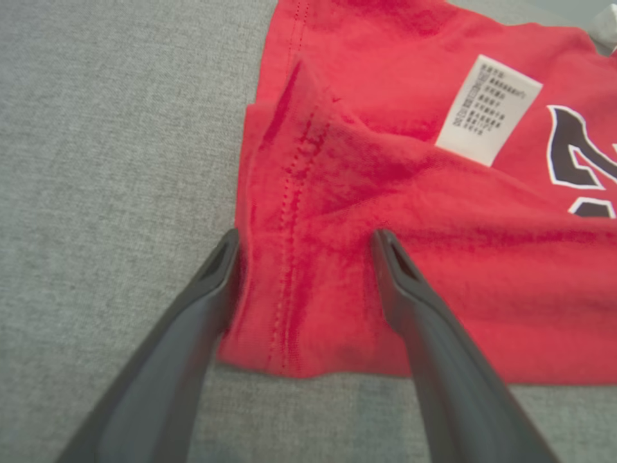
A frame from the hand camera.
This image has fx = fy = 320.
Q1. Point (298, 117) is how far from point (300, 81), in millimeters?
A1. 10 mm

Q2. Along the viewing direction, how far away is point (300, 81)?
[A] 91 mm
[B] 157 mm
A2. [A]

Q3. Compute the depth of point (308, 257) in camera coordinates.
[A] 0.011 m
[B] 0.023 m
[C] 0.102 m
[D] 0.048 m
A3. [C]

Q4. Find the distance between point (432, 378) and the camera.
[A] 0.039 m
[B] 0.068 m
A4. [B]

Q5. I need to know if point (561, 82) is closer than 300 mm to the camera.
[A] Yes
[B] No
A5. [A]

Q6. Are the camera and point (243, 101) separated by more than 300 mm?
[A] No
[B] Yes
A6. [A]

